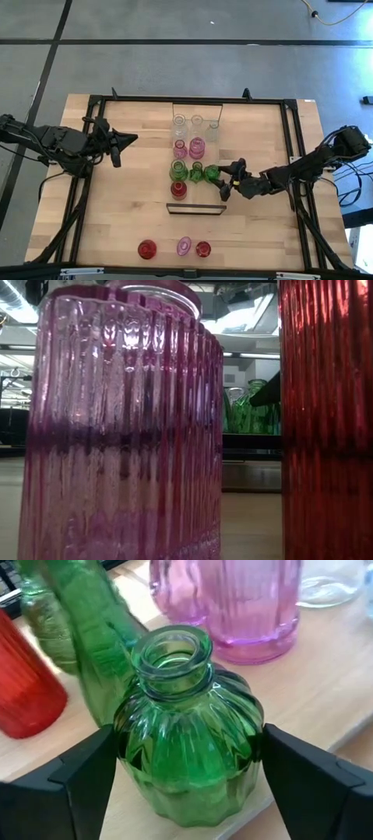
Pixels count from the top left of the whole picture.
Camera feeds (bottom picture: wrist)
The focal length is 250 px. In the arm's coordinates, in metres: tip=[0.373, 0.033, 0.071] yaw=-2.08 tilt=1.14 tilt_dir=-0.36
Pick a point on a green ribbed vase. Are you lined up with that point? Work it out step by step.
Green ribbed vase: at (187, 750)
Where the gripper would land, going straight down: (187, 742)
Offset right in the picture ~ 0.002 m
Offset up in the picture ~ -0.014 m
Picture right, in the arm's axes = (cos(yaw), sin(yaw)) = (cos(-2.08), sin(-2.08)) = (-0.487, -0.873)
Picture up, in the arm's axes = (-sin(yaw), cos(yaw)) = (0.873, -0.487)
Move = offset right * picture right + offset up * picture up = 0.002 * (-0.487, -0.873) + (-0.014) * (0.873, -0.487) = (-0.013, 0.005) m
New position = tip + move = (0.373, 0.033) + (-0.013, 0.005) = (0.360, 0.038) m
Distance to move = sqrt((-0.013)**2 + 0.005**2) = 0.014 m
Lined up (within 0.02 m)? 0.014 < 0.02, so yes
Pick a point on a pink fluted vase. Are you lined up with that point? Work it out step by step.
Pink fluted vase: at (234, 606)
Where the gripper would land, going straight down: (187, 742)
Offset right in the picture ~ 0.038 m
Offset up in the picture ~ 0.089 m
Picture right, in the arm's axes = (cos(yaw), sin(yaw)) = (cos(-2.08), sin(-2.08)) = (-0.487, -0.873)
Picture up, in the arm's axes = (-sin(yaw), cos(yaw)) = (0.873, -0.487)
Move = offset right * picture right + offset up * picture up = 0.038 * (-0.487, -0.873) + 0.089 * (0.873, -0.487) = (0.059, -0.077) m
New position = tip + move = (0.373, 0.033) + (0.059, -0.077) = (0.432, -0.044) m
Distance to move = sqrt(0.059**2 + (-0.077)**2) = 0.097 m
Lined up (within 0.02 m)? 0.097 >= 0.02, so no
